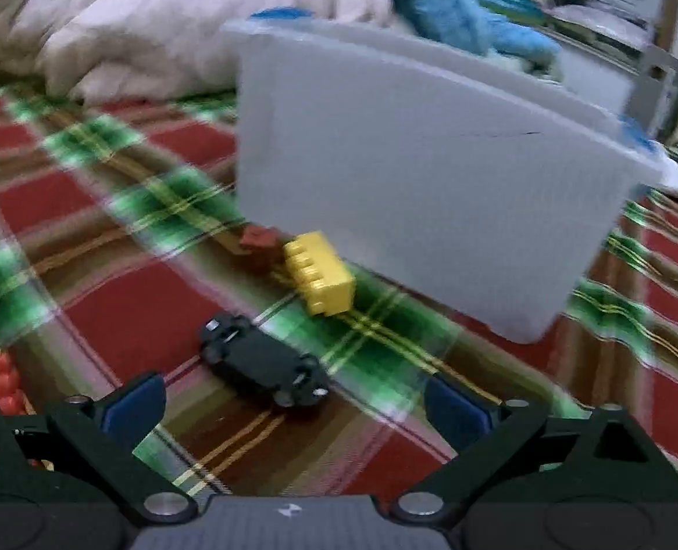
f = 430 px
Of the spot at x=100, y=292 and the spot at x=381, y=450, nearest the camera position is the spot at x=381, y=450.
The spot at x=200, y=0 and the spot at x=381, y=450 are 51cm apart.
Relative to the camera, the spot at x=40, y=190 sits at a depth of 28cm.
